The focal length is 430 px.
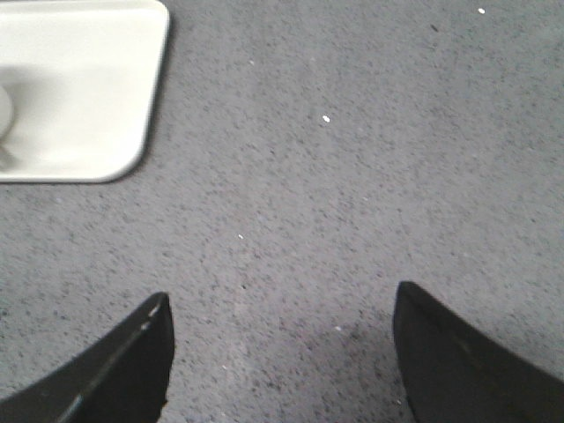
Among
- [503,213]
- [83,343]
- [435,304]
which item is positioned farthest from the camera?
[503,213]

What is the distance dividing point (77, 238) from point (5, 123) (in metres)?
0.14

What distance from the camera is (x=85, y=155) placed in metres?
0.38

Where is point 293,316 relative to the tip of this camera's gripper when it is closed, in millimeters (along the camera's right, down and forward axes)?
(5, 46, 175)

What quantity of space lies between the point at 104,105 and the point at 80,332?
209 millimetres

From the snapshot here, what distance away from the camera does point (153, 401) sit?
0.10 metres

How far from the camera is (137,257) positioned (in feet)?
1.06

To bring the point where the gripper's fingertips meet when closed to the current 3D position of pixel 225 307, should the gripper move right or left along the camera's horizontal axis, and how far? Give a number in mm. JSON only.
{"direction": "left", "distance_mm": 42}

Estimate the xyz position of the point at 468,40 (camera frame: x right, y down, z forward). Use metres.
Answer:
(0.173, -0.153, 0.410)

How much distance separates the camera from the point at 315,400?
0.27m

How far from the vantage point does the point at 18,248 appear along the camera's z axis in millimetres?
336

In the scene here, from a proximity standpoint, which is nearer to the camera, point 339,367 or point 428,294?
point 428,294

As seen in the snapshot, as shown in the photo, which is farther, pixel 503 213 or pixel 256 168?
pixel 256 168

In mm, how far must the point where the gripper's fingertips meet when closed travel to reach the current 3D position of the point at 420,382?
36

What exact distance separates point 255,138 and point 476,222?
0.616 ft

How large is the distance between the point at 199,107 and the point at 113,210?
12.0cm

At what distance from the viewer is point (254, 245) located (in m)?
0.32

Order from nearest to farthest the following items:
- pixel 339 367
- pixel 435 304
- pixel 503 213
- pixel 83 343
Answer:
pixel 435 304
pixel 339 367
pixel 83 343
pixel 503 213

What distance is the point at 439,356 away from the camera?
89 mm

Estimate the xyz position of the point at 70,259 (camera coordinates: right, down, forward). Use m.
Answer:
(-0.162, 0.043, 0.327)

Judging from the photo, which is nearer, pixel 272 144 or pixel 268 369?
pixel 268 369

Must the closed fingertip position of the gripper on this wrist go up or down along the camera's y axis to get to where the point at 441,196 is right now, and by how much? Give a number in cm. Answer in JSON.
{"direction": "up", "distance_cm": 3.6}

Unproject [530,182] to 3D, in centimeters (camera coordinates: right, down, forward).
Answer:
(18.6, -1.5, 32.9)

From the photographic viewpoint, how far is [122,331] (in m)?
0.09

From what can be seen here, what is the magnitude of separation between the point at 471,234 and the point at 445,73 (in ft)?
0.53

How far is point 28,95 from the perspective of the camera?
415 mm

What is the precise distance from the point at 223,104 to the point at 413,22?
20.6 centimetres
